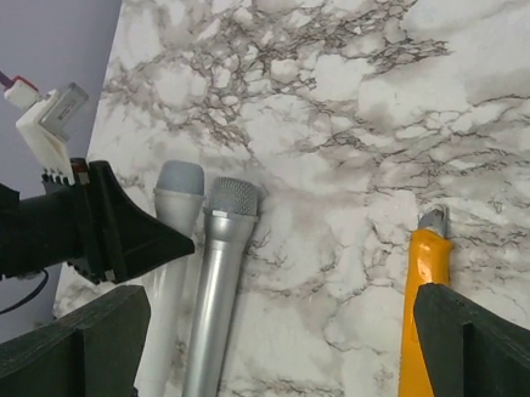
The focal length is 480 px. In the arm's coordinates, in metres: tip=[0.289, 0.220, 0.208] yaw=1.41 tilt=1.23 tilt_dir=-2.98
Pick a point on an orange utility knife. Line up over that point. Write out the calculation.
Orange utility knife: pixel (430, 248)
Spot straight below the gripper: (499, 319)
Offset right in the image ~ -0.032 m
Offset up in the image ~ 0.047 m
Image right, in the arm's axes = (cos(yaw), sin(yaw)) = (cos(1.41), sin(1.41)) = (0.160, 0.987)
Image up, in the arm's axes = (-sin(yaw), cos(yaw)) = (-0.987, 0.160)
Move = offset right * image right + offset up * image up = -0.032 * (0.160, 0.987) + 0.047 * (-0.987, 0.160) = (-0.052, -0.024) m
Goal = tip + move = (0.289, 0.220) + (-0.052, -0.024) = (0.237, 0.196) m
Length of the move = sqrt((-0.052)**2 + (-0.024)**2) = 0.057 m
Already lined up (within 0.02 m)? 0.057 >= 0.02, so no
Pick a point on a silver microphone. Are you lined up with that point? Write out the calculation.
Silver microphone: pixel (232, 206)
Spot straight below the gripper: (499, 319)
Offset right in the image ~ -0.199 m
Offset up in the image ~ 0.103 m
Image right, in the arm's axes = (cos(yaw), sin(yaw)) = (cos(1.41), sin(1.41)) = (0.160, 0.987)
Image up, in the arm's axes = (-sin(yaw), cos(yaw)) = (-0.987, 0.160)
Move = offset right * image right + offset up * image up = -0.199 * (0.160, 0.987) + 0.103 * (-0.987, 0.160) = (-0.134, -0.180) m
Goal = tip + move = (0.289, 0.220) + (-0.134, -0.180) = (0.155, 0.040) m
Length of the move = sqrt((-0.134)**2 + (-0.180)**2) = 0.224 m
Lined up (within 0.02 m)? 0.224 >= 0.02, so no
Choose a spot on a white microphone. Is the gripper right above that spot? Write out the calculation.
White microphone: pixel (179, 193)
Spot straight below the gripper: (499, 319)
Offset right in the image ~ -0.248 m
Offset up in the image ~ 0.122 m
Image right, in the arm's axes = (cos(yaw), sin(yaw)) = (cos(1.41), sin(1.41)) = (0.160, 0.987)
Image up, in the arm's axes = (-sin(yaw), cos(yaw)) = (-0.987, 0.160)
Move = offset right * image right + offset up * image up = -0.248 * (0.160, 0.987) + 0.122 * (-0.987, 0.160) = (-0.160, -0.225) m
Goal = tip + move = (0.289, 0.220) + (-0.160, -0.225) = (0.129, -0.005) m
Length of the move = sqrt((-0.160)**2 + (-0.225)**2) = 0.276 m
Lined up (within 0.02 m)? 0.276 >= 0.02, so no
